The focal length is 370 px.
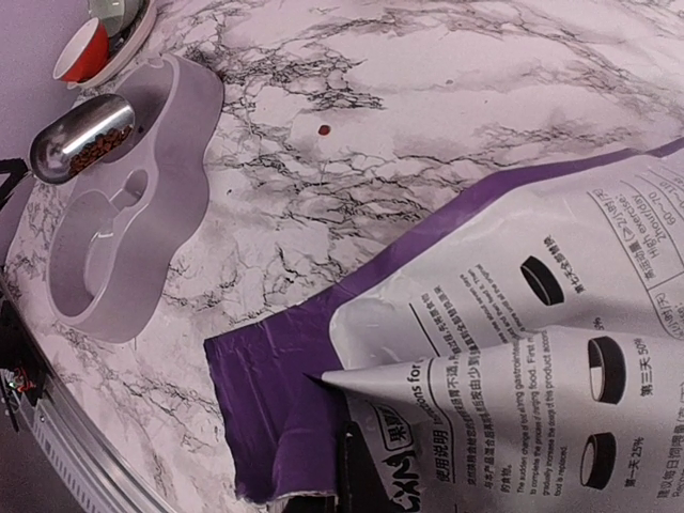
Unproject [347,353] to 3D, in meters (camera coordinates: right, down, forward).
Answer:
(0.005, 0.032, 0.116)

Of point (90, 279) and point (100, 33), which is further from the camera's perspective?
point (100, 33)

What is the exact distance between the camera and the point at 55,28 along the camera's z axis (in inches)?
16.79

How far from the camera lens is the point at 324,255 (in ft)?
0.840

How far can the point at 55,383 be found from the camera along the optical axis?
1.125ft

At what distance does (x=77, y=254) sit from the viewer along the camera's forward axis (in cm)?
33.4

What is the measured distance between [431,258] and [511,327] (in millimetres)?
34

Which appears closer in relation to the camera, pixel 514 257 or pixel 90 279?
pixel 514 257

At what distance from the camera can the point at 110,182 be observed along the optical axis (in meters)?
0.291

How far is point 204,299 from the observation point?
0.284m

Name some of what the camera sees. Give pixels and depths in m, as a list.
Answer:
- bag [513, 321]: 0.102 m
- scoop [64, 134]: 0.263 m
- stray pellet [324, 129]: 0.282 m

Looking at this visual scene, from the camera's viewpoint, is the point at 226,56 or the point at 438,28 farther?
the point at 226,56

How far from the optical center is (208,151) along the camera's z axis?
12.70 inches

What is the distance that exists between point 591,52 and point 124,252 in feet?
1.368

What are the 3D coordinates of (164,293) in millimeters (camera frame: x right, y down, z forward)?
(-150, 35, 302)

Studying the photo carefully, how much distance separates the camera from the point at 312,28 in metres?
0.320

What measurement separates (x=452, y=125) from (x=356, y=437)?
0.227 m

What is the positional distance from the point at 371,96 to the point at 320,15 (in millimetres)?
133
